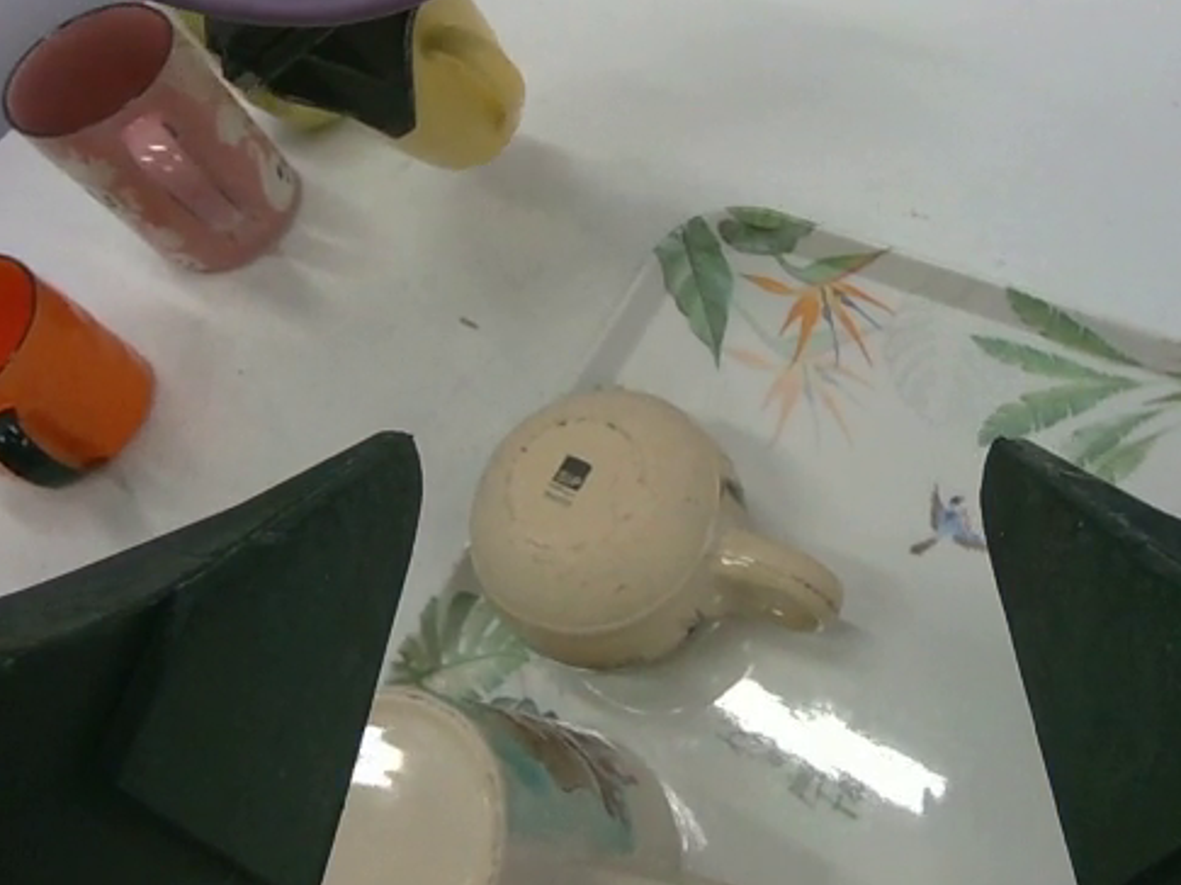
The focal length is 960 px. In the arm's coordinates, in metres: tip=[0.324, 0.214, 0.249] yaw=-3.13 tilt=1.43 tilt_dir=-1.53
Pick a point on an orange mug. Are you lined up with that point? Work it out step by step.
Orange mug: at (47, 390)
Spot straight below the gripper: (823, 733)
Offset right in the picture ~ -0.336 m
Offset up in the picture ~ 0.141 m
Picture right, in the arm's axes = (cos(yaw), sin(yaw)) = (cos(-3.13), sin(-3.13)) = (-1.000, -0.012)
Picture up, in the arm's axes = (-sin(yaw), cos(yaw)) = (0.012, -1.000)
Move = offset right * picture right + offset up * picture up = -0.336 * (-1.000, -0.012) + 0.141 * (0.012, -1.000) = (0.338, -0.137) m
New position = tip + move = (0.324, 0.214) + (0.338, -0.137) = (0.662, 0.077) m
Distance to move = sqrt(0.338**2 + (-0.137)**2) = 0.365 m
Lined up (within 0.02 m)? 0.365 >= 0.02, so no
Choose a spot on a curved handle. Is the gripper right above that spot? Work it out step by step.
Curved handle: at (149, 139)
Spot straight below the gripper: (823, 733)
Offset right in the picture ~ -0.285 m
Offset up in the picture ~ 0.240 m
Picture right, in the arm's axes = (cos(yaw), sin(yaw)) = (cos(-3.13), sin(-3.13)) = (-1.000, -0.012)
Picture up, in the arm's axes = (-sin(yaw), cos(yaw)) = (0.012, -1.000)
Move = offset right * picture right + offset up * picture up = -0.285 * (-1.000, -0.012) + 0.240 * (0.012, -1.000) = (0.288, -0.237) m
New position = tip + move = (0.324, 0.214) + (0.288, -0.237) = (0.612, -0.023) m
Distance to move = sqrt(0.288**2 + (-0.237)**2) = 0.373 m
Lined up (within 0.02 m)? 0.373 >= 0.02, so no
